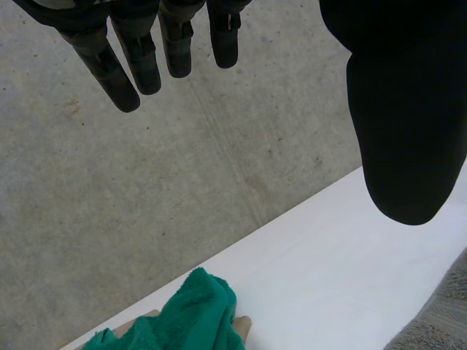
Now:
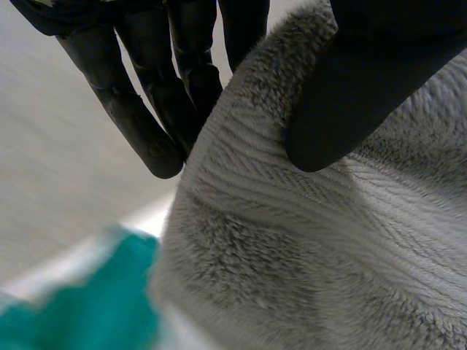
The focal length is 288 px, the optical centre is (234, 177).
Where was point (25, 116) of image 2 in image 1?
[103, 178]
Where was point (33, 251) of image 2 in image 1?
[99, 293]
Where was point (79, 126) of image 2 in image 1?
[143, 184]
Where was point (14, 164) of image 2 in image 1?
[92, 217]
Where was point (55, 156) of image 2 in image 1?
[123, 210]
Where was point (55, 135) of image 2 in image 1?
[124, 192]
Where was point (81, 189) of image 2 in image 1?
[141, 237]
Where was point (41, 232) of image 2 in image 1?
[106, 277]
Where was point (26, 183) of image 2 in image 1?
[99, 233]
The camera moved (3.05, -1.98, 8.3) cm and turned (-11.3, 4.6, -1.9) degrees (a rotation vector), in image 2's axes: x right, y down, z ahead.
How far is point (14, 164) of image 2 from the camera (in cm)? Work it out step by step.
Match in image 1: (92, 217)
Lens distortion: small
Corrected for the turn = (92, 217) rotated by (11.3, -4.6, 1.9) degrees = (63, 155)
Parallax in x = 63 - 14 = 49 px
Pixels from centre = 63 - 234 = -171 px
Depth = (focal length · move right - pixels from centre · move ahead) / parallax = (288 · 3.05 - (-171) · 8.3) / 49 = (878.4 - (-1419.3)) / 49 = 2297.7 / 49 = 46.9 cm
